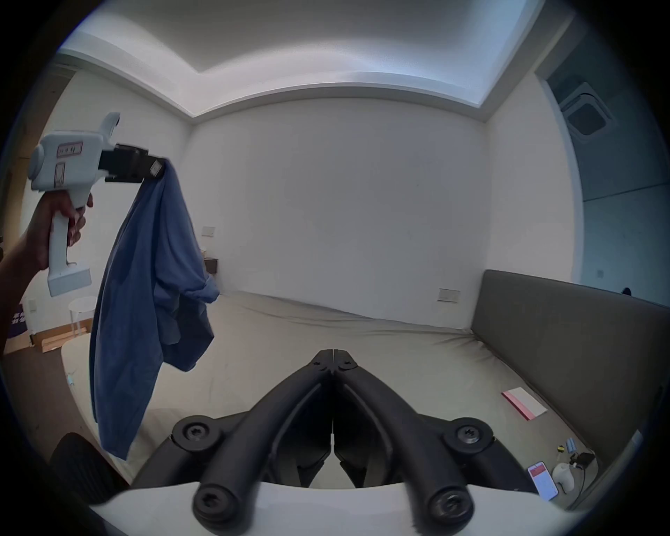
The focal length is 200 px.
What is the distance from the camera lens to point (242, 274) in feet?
5.31

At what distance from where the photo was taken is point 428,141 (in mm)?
1272

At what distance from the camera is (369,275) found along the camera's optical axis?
1.44 m

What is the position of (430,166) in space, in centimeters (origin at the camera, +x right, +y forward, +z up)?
(73.7, 129.2, 78.5)

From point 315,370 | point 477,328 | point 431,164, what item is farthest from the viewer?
point 431,164

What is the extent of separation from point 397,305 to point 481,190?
115.8 cm

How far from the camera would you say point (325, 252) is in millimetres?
1481

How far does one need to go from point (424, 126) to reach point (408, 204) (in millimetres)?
749

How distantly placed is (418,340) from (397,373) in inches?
17.05

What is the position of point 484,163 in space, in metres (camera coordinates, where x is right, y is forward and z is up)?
(1.251, 1.193, 0.881)

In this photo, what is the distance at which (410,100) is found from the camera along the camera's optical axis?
4.029 ft

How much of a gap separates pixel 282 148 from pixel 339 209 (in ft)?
2.55

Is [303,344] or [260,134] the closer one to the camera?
[303,344]

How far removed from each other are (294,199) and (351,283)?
797mm

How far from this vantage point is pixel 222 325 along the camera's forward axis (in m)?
0.93

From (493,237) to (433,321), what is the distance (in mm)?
811

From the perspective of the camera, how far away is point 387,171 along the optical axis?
135.6 centimetres

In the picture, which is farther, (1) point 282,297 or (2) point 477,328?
(1) point 282,297

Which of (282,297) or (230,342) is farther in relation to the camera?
(282,297)

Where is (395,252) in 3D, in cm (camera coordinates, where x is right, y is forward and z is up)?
(43.8, 139.2, 11.8)

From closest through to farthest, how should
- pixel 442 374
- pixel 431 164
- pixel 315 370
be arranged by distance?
pixel 315 370
pixel 442 374
pixel 431 164

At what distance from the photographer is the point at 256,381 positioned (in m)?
0.58

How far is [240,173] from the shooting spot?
1564 mm
